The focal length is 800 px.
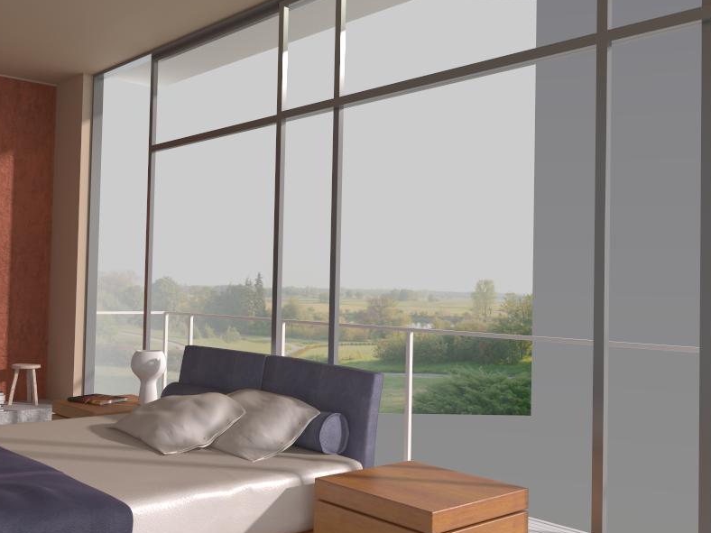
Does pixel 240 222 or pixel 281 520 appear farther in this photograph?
pixel 240 222

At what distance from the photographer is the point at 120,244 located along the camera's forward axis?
2356cm

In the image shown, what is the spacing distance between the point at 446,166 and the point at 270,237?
5.72 meters

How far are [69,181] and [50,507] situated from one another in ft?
16.3

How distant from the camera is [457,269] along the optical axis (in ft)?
79.2

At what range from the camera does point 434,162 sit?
24.2 meters

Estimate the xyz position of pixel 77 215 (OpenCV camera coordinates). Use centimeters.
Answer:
(-242, -44, 689)

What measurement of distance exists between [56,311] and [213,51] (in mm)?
2774

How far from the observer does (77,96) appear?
22.9ft

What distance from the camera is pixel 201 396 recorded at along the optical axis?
3.93 meters

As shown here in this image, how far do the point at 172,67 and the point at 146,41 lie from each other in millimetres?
690

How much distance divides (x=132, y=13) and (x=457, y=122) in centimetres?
1963

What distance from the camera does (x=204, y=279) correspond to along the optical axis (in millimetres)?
23683

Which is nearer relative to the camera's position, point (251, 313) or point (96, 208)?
point (96, 208)

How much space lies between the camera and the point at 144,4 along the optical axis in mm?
5182

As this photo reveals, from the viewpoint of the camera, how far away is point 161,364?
5007 millimetres

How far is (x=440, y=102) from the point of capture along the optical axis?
2427 cm

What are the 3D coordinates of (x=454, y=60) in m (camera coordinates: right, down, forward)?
(2.99, -6.24, 24.33)

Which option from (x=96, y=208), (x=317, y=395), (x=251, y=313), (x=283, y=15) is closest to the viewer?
(x=317, y=395)

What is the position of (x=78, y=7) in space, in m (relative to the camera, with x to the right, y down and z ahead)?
(-1.84, -1.72, 5.27)

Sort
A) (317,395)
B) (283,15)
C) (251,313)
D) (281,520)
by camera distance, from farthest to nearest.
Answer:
(251,313) → (283,15) → (317,395) → (281,520)

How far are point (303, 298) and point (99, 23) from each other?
727 inches

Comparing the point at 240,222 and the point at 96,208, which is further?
the point at 240,222
